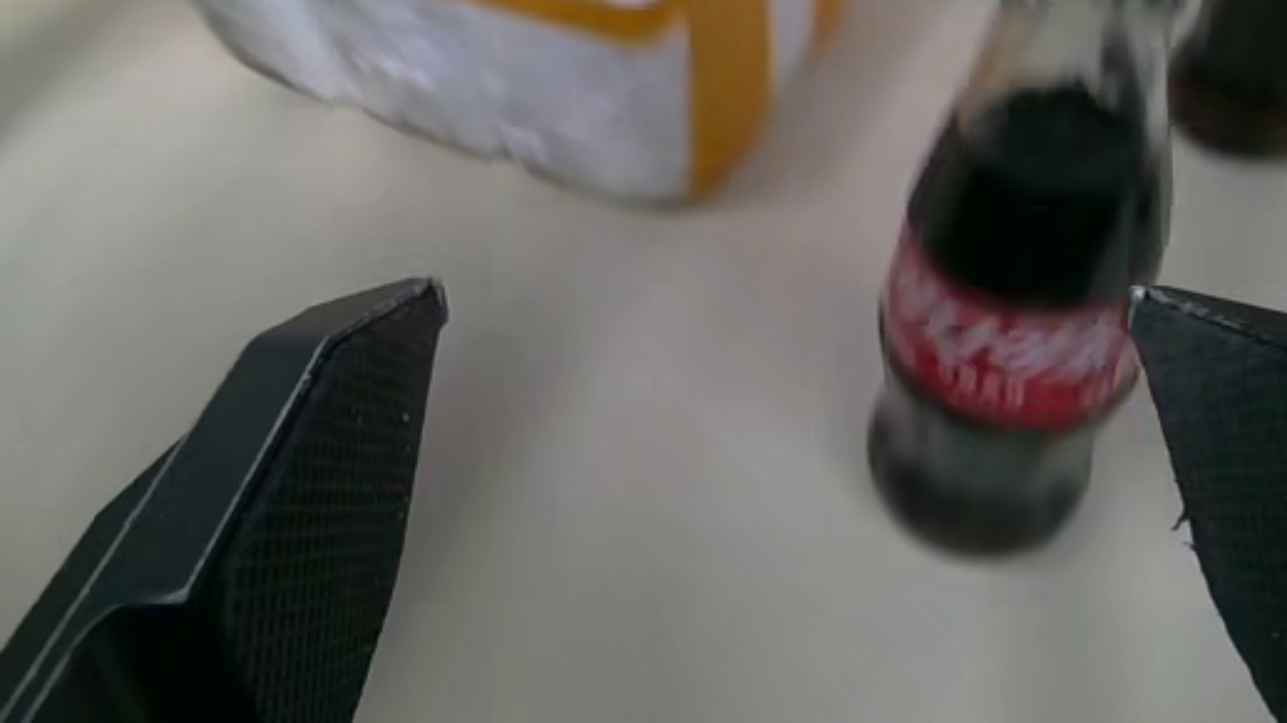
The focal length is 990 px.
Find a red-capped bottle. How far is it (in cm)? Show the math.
Location: (1039, 202)
Opposite edges: (922, 172), (1167, 228)
Size in pixels = √((1167 - 922)² + (228 - 172)²) = 251 px
Physical size ≈ 4.6 cm
Depth = focal length × physical size / size in pixels = 990 × 4.6 / 251 = 18.1 cm
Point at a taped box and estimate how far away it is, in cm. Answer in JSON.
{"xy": [570, 23], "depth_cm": 28.3}
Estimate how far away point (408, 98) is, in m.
0.369
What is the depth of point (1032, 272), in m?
0.183
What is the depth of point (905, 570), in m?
0.263
